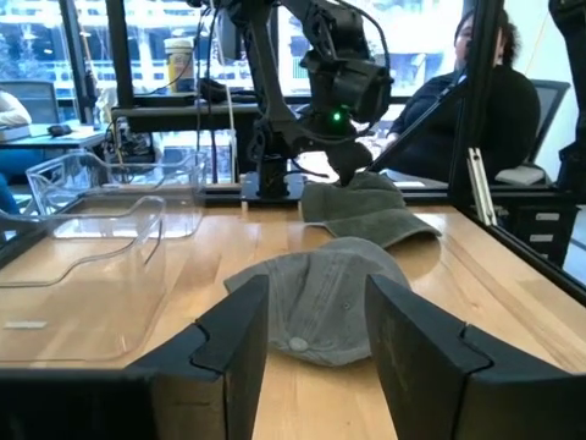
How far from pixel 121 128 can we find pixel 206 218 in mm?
607

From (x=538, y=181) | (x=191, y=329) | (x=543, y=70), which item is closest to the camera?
(x=191, y=329)

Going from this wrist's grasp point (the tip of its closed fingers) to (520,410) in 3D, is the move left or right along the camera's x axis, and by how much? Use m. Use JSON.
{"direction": "right", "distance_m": 0.020}

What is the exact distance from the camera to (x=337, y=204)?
2.258 feet

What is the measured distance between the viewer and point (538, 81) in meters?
1.626

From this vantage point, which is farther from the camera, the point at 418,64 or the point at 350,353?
the point at 418,64

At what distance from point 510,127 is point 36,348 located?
151.6 centimetres

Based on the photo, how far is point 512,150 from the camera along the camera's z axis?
1412mm

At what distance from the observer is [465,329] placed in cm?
7.3

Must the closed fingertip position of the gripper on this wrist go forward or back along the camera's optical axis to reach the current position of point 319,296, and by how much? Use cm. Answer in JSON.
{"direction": "forward", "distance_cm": 27.1}

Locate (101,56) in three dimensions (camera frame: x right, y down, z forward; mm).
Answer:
(-1592, -1357, 3240)

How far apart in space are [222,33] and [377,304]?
47.77 inches

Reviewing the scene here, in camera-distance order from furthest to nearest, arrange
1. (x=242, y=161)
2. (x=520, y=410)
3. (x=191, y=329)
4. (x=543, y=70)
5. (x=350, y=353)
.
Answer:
(x=543, y=70), (x=242, y=161), (x=350, y=353), (x=191, y=329), (x=520, y=410)

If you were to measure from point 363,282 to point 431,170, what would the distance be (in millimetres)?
1259

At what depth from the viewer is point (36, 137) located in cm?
193.8

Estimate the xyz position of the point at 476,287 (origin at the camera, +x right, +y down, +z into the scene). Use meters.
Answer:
(0.225, 0.083, 0.485)

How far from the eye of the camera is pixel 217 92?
4.054ft

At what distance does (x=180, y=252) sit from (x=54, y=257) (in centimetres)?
17.9

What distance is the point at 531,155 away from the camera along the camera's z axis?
149.9 cm

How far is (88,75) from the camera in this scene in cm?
328.3

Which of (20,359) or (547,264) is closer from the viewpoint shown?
(20,359)

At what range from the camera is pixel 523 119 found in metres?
1.398

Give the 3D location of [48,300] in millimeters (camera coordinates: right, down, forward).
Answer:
(-285, 93, 449)

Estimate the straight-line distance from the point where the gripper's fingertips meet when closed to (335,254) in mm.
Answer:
309

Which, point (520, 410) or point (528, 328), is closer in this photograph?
point (520, 410)

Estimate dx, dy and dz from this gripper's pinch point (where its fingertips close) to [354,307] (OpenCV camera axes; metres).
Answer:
(0.051, 0.063, 0.265)

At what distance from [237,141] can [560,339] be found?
999 mm
